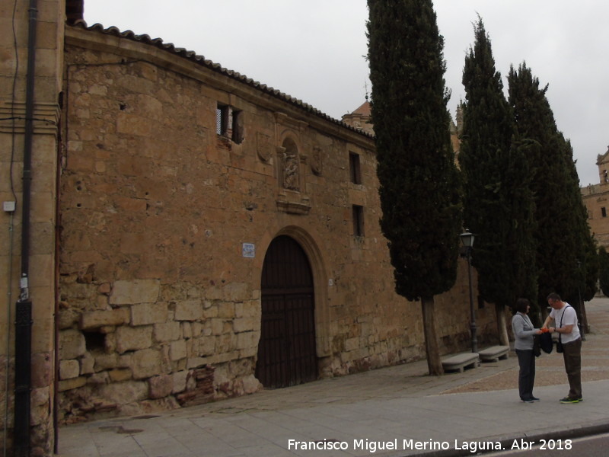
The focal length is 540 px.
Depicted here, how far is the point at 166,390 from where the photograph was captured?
8805 millimetres

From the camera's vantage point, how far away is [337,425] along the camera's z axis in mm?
6887

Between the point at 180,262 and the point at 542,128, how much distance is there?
50.6 feet

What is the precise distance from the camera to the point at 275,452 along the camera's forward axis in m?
5.66

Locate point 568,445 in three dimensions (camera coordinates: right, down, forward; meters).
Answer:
(2.85, 2.34, 5.86)

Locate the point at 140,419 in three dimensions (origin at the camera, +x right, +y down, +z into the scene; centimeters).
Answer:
(-241, 280, 797)

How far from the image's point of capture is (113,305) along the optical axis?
8.38m

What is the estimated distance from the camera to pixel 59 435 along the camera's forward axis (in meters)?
6.95

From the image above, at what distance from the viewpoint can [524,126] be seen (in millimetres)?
19688

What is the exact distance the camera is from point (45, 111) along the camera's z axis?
20.0ft

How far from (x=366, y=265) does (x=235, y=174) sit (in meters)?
5.25

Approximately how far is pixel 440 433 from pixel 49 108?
576cm

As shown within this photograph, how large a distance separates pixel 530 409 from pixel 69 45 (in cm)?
868

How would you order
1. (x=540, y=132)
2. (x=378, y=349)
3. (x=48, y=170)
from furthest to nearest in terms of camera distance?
(x=540, y=132) → (x=378, y=349) → (x=48, y=170)

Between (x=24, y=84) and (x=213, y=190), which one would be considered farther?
(x=213, y=190)

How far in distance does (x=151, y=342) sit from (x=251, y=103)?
5345 millimetres

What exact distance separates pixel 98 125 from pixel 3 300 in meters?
3.75

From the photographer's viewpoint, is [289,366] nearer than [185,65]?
No

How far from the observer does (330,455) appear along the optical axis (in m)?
5.48

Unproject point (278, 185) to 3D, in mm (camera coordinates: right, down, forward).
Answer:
(-570, -933, 11773)

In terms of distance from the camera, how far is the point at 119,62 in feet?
29.3

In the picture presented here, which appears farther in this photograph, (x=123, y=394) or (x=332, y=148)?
(x=332, y=148)

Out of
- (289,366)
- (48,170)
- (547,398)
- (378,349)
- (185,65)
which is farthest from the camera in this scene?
(378,349)
